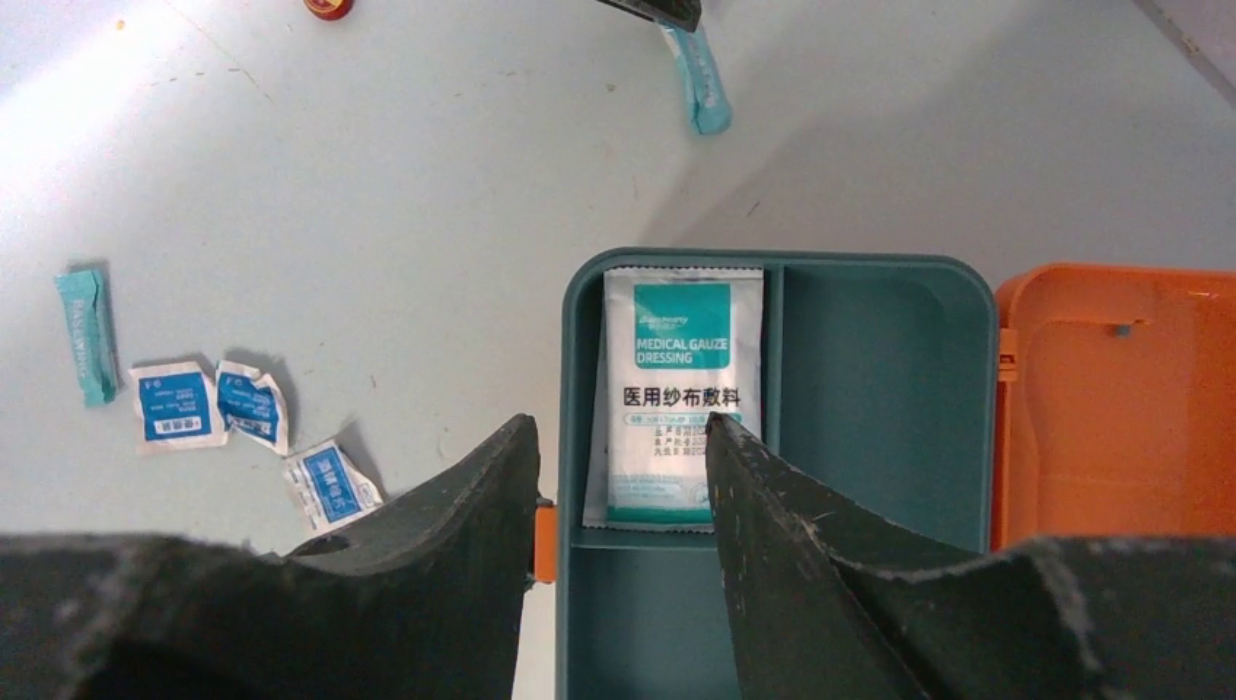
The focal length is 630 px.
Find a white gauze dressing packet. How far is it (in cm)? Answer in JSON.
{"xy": [681, 381], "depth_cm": 23.6}
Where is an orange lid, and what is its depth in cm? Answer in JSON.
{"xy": [1115, 400], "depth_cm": 28.3}
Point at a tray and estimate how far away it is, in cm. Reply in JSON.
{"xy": [882, 378], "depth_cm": 24.6}
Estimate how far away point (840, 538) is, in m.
0.075
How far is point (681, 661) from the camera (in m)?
0.250
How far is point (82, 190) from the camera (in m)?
0.353
